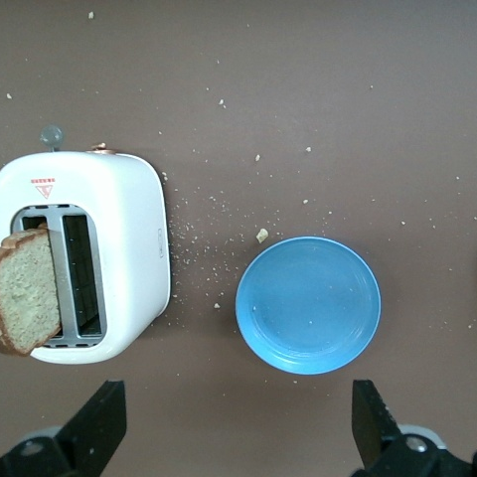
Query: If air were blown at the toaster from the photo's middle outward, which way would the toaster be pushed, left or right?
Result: left
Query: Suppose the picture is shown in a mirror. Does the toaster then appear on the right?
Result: yes
